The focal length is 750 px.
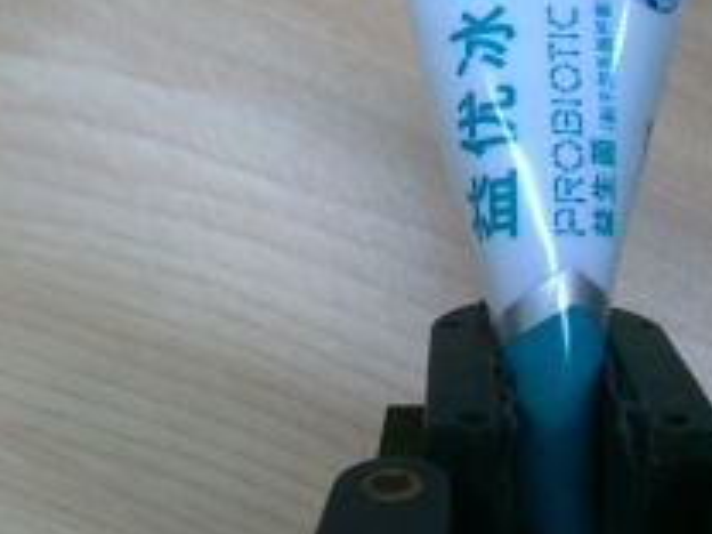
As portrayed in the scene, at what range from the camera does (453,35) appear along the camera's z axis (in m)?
0.087

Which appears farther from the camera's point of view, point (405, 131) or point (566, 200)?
point (405, 131)

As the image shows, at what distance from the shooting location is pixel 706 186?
164 mm

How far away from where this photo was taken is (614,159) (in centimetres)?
8.5

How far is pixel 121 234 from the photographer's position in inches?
7.23

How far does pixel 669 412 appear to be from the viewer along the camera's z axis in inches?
2.85

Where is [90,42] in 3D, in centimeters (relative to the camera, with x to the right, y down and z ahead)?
(-6.2, -5.3, 19.3)

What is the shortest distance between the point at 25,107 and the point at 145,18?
1.39 inches

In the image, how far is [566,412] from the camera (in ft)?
0.281

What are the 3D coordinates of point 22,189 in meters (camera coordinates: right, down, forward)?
(-0.076, -0.017, 0.189)

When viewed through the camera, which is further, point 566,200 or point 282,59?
point 282,59

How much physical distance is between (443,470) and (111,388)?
12.1cm

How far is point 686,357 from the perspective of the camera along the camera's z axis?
158mm

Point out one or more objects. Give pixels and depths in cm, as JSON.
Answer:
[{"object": "tube", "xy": [556, 128], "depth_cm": 8.5}]

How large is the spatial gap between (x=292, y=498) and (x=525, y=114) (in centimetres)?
11.2

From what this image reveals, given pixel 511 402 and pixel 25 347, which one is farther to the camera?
pixel 25 347

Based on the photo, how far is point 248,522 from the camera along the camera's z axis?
0.549 ft
